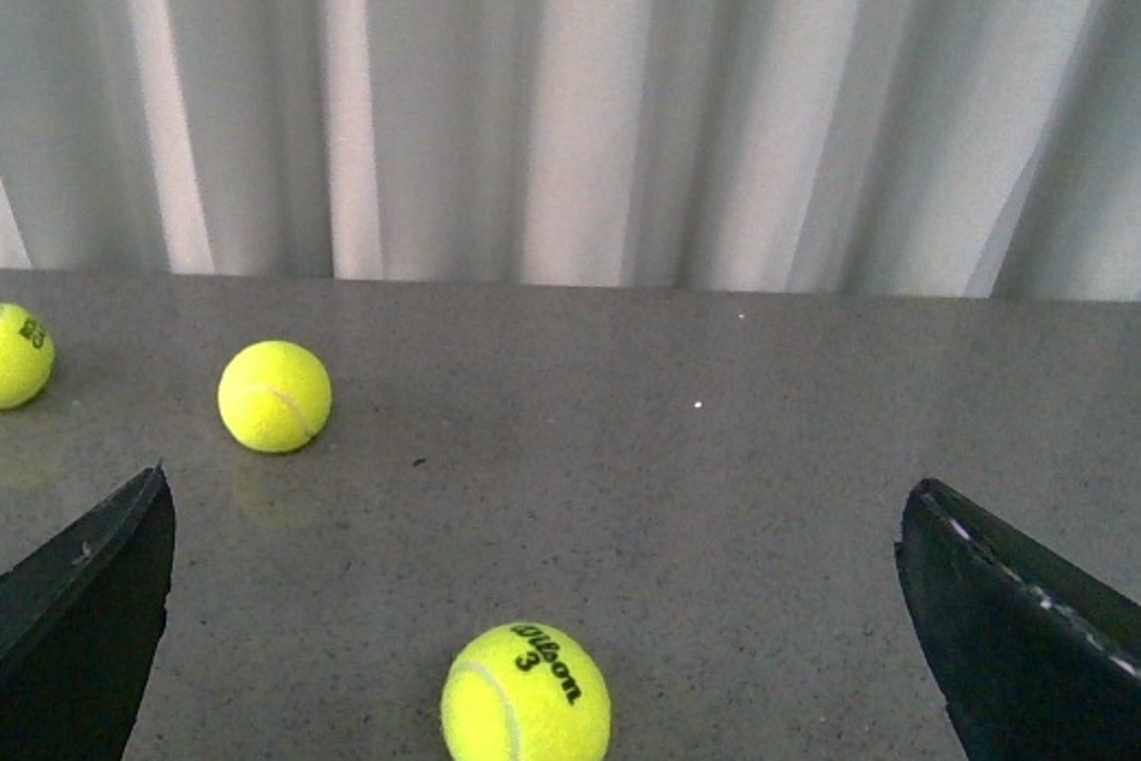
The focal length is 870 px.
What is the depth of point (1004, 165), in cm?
66.6
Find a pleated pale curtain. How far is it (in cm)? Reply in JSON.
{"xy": [473, 7], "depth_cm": 63.0}
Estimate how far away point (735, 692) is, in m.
0.394
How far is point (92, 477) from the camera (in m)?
0.509
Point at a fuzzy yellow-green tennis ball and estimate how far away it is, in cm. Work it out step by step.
Position in the image: (527, 711)
Edges: (440, 716), (610, 716)
Size in the image = 610 − 440 = 170 px
Physical size ≈ 6.7 cm
Depth = focal length × physical size / size in the image = 870 × 6.7 / 170 = 34.3 cm
